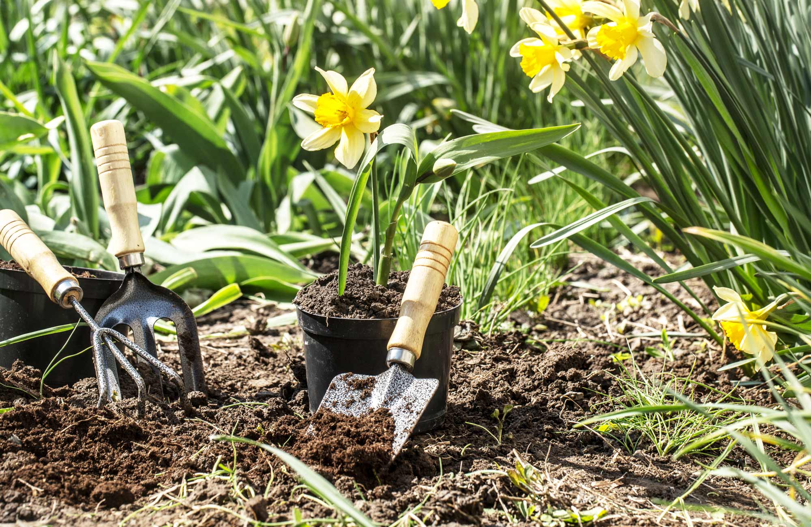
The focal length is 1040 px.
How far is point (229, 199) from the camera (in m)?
1.46
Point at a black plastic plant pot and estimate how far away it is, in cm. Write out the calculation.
Location: (370, 355)
Edges: (304, 345), (450, 365)
Size in the image = √((450 - 304)² + (365 - 345)²) = 147 px
Real size ≈ 12.7 cm
Distance from the camera = focal length × real size / size in the image = 1040 × 12.7 / 147 = 89.9 cm
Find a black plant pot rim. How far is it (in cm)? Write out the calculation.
Location: (370, 324)
Edges: (299, 324), (458, 321)
Size in the image = √((458 - 299)² + (324 - 321)²) = 159 px
Real size ≈ 13.6 cm
Distance from the camera = focal length × real size / size in the image = 1040 × 13.6 / 159 = 89.0 cm
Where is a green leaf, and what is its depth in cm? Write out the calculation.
Location: (78, 150)
Edges: (55, 54), (94, 237)
Size in the image = √((94 - 55)² + (237 - 54)²) = 187 px
Real size ≈ 23.8 cm
Distance from the camera = focal length × real size / size in the image = 1040 × 23.8 / 187 = 132.4 cm
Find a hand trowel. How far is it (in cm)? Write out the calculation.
Location: (402, 346)
Edges: (394, 455), (449, 224)
Size in the image = √((449 - 394)² + (455 - 224)²) = 237 px
Real size ≈ 19.6 cm
Distance from the camera = focal length × real size / size in the image = 1040 × 19.6 / 237 = 86.0 cm
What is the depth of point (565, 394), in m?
0.97
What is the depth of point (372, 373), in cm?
89.8
